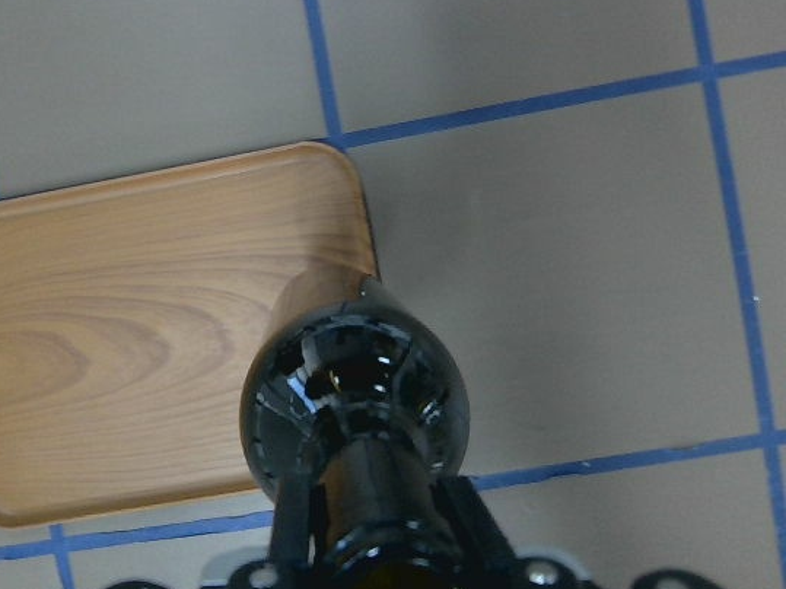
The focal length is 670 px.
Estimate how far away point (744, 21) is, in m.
0.430
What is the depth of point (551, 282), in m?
0.445
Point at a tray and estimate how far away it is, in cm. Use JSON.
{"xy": [101, 312], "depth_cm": 46.2}
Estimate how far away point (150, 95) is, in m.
0.457
